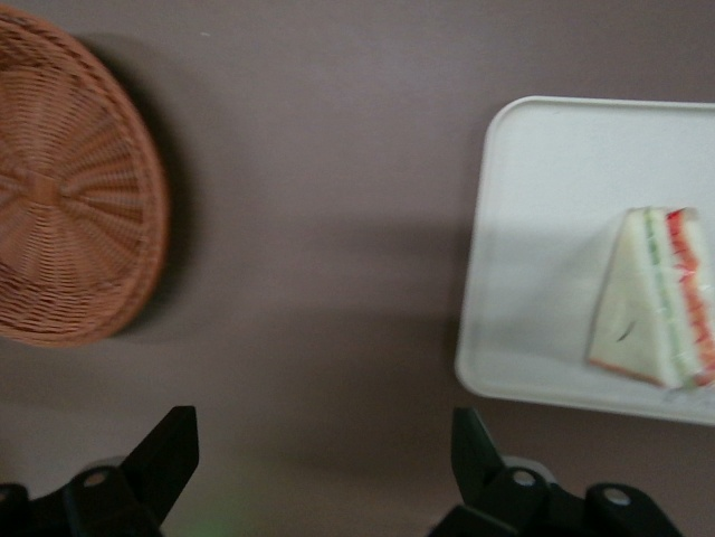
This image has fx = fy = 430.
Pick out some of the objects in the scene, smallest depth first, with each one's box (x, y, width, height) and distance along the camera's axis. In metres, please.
wrapped triangle sandwich: [588, 207, 127, 182]; 0.345 m
white plastic tray: [456, 97, 259, 327]; 0.352 m
brown wicker basket: [0, 7, 169, 340]; 0.413 m

